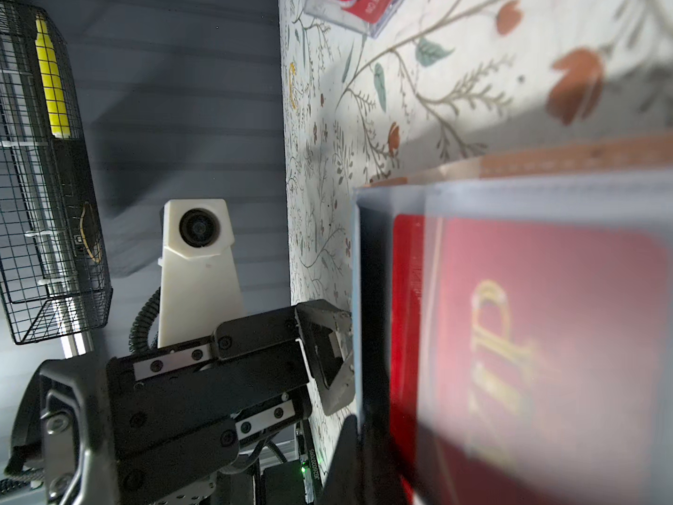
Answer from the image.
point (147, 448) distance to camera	0.160 m
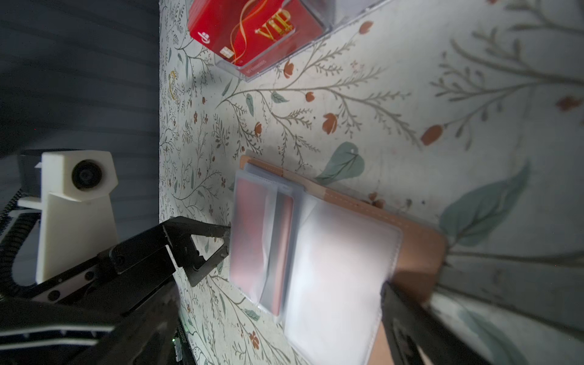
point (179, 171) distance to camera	0.391 m
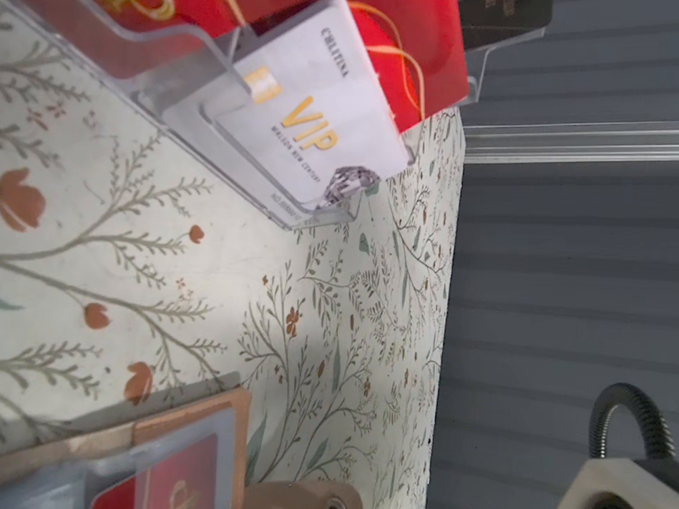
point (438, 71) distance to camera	0.178 m
